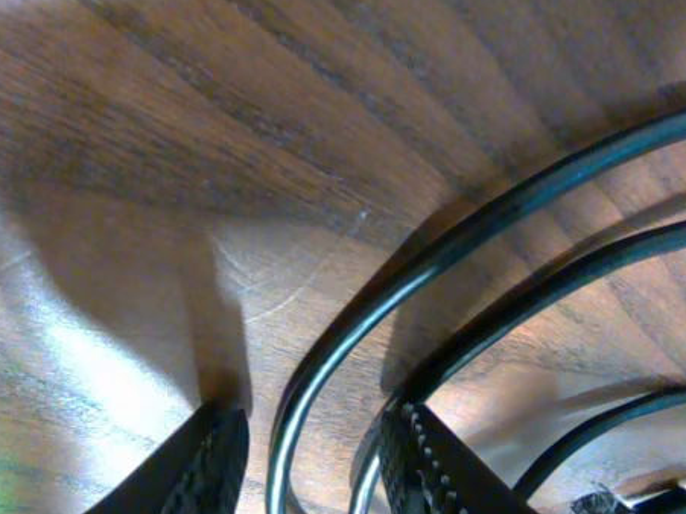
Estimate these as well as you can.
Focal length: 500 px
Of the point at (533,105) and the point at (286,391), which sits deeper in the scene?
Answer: point at (286,391)
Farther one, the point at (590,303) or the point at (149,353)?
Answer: point at (590,303)
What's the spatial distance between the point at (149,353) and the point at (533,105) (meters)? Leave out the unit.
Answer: 0.069
